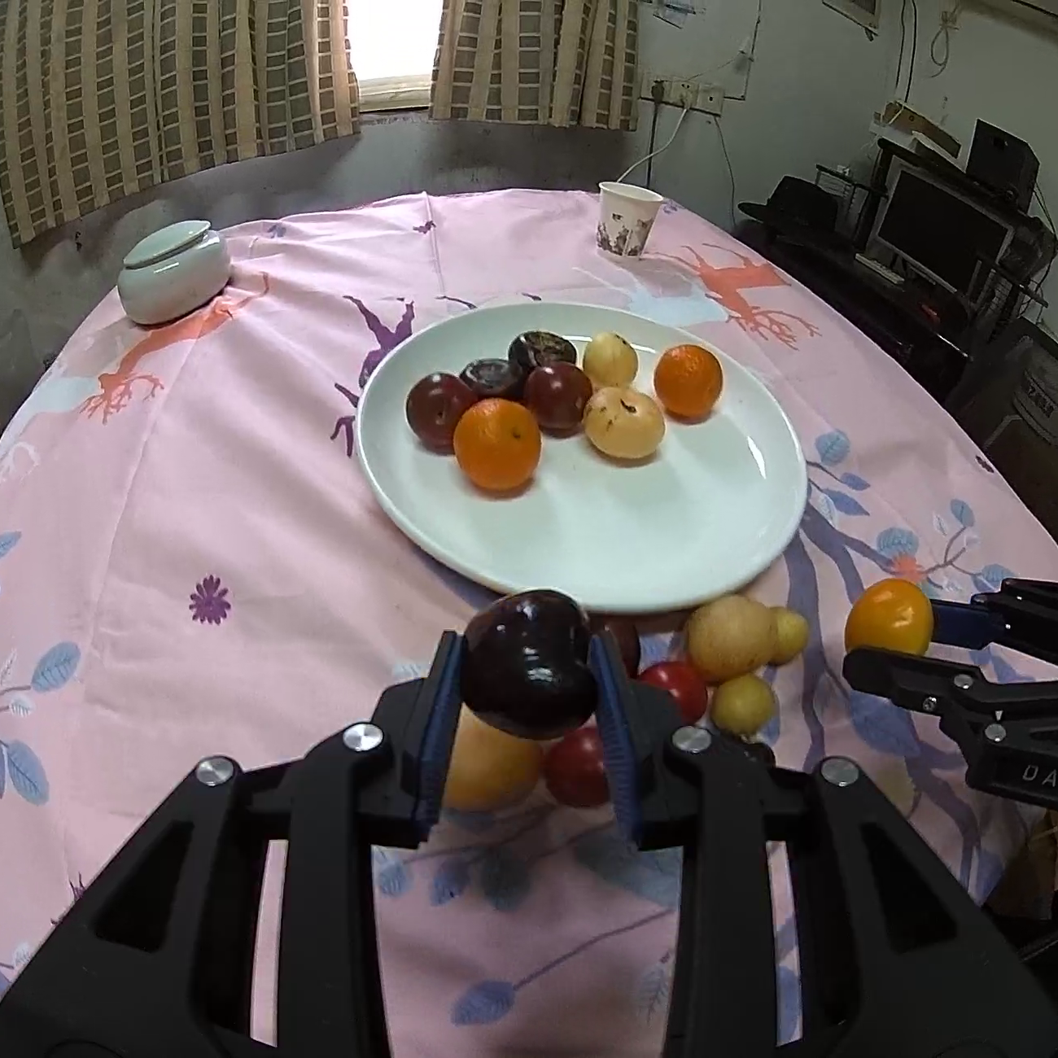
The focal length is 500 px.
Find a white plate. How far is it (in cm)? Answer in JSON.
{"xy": [607, 538], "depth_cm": 24.5}
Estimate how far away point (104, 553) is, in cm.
21.8
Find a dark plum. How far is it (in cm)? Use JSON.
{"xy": [530, 676], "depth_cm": 10.4}
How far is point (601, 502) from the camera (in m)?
0.261
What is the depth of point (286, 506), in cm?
25.2
